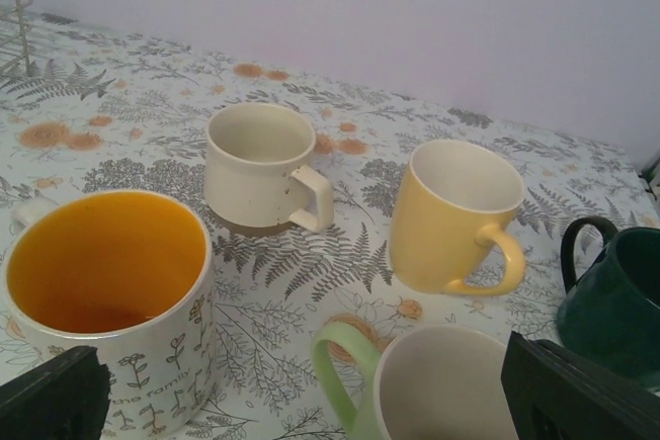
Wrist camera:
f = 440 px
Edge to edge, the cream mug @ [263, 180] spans 8 centimeters.
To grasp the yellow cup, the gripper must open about 8 centimeters.
